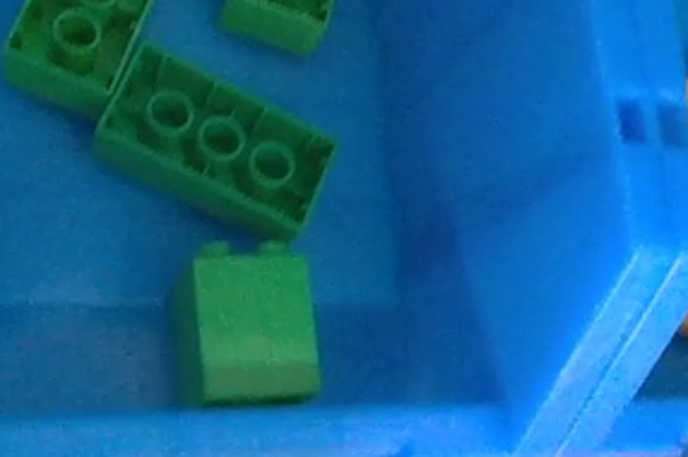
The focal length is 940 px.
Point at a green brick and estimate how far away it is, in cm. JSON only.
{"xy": [181, 133], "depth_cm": 26.3}
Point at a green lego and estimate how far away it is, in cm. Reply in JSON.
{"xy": [80, 20], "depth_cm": 26.3}
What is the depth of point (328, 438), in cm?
22.1
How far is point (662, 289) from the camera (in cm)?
19.9
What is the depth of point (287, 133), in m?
0.27
